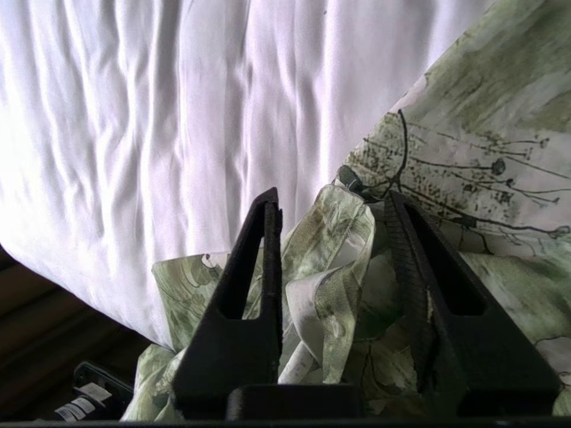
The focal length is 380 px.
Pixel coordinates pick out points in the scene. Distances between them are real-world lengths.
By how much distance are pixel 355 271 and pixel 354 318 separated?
23 mm

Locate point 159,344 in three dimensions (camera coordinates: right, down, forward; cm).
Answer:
(-15.9, 16.4, 48.6)

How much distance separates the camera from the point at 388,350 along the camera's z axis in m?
0.21

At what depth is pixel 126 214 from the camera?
0.40 metres

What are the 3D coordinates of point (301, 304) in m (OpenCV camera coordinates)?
(0.009, 0.048, 0.202)

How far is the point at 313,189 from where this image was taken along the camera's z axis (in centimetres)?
27.0

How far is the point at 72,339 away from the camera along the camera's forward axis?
1344 mm

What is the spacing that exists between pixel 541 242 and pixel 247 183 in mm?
198

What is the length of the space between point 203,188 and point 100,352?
1.33 m

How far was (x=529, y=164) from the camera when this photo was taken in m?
0.18

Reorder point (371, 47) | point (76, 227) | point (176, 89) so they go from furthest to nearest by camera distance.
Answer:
point (76, 227) > point (176, 89) > point (371, 47)

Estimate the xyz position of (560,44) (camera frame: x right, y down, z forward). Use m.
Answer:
(0.123, -0.076, 0.164)

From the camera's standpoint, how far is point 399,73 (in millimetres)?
209

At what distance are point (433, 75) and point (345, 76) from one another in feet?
0.18

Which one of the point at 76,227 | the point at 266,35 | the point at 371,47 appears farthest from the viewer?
the point at 76,227

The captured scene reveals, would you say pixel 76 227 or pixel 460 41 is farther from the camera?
pixel 76 227

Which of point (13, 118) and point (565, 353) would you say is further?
point (13, 118)

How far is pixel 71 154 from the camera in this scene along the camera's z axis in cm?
41.5

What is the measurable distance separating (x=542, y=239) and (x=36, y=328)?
148.4 cm

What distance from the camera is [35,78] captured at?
1.304 feet

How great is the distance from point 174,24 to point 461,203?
0.24 m

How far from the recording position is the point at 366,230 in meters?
0.19

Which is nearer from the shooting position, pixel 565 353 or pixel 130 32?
pixel 565 353
